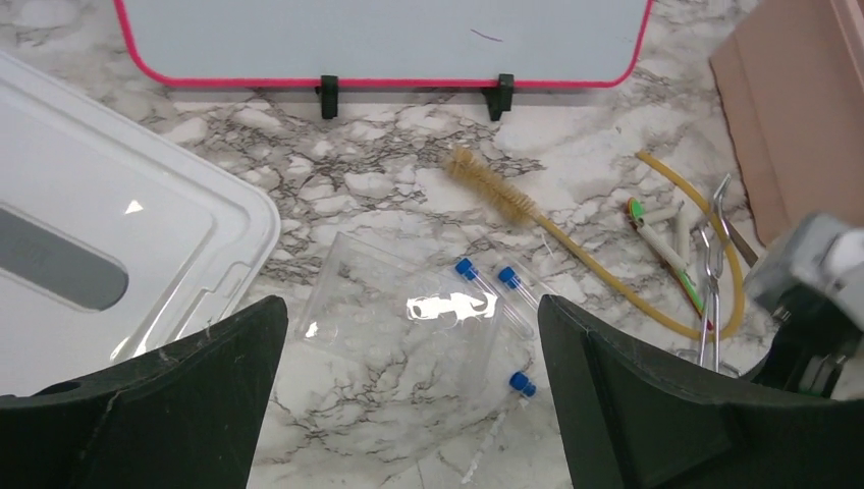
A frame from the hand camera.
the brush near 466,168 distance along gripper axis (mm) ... 206
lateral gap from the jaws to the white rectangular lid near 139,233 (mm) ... 190 left
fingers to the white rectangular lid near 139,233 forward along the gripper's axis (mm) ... 116
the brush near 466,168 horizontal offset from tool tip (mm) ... 34 right
